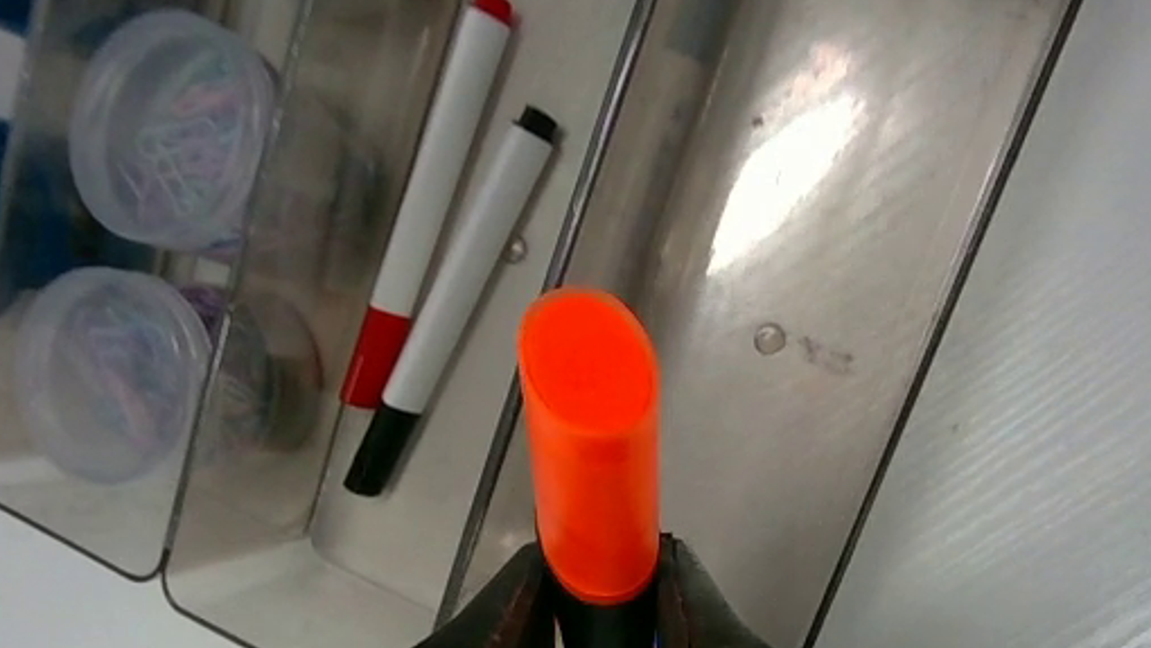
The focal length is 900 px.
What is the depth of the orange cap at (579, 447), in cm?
10.7
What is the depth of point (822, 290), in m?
0.234
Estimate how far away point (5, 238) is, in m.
0.240
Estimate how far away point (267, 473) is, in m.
0.257
